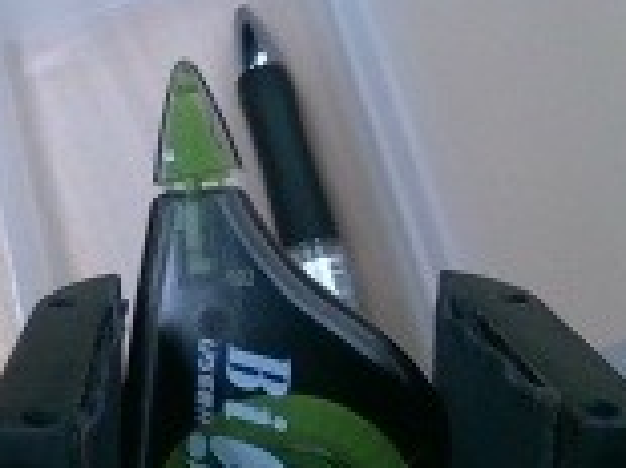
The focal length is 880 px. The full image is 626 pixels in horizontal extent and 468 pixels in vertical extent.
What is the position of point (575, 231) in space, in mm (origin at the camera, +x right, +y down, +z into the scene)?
(50, 0, 178)

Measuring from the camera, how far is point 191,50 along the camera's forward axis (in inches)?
7.48

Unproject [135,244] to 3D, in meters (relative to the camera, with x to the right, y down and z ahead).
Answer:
(-0.037, 0.002, 0.178)

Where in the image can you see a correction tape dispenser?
(256,405)

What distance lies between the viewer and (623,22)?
0.626 feet

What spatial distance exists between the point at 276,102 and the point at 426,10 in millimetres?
40

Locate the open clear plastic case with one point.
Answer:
[567, 102]

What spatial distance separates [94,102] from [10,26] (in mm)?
28

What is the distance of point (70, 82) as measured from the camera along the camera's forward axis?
0.188 m

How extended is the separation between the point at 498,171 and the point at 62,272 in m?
0.091

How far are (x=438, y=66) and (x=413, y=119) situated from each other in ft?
0.042

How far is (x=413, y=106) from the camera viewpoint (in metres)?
0.186

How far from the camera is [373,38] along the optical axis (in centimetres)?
19.1

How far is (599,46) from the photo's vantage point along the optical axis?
0.189 metres

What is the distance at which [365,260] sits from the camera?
0.579 feet

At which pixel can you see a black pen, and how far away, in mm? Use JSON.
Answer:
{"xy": [284, 151], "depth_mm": 175}

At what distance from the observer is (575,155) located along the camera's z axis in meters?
0.182
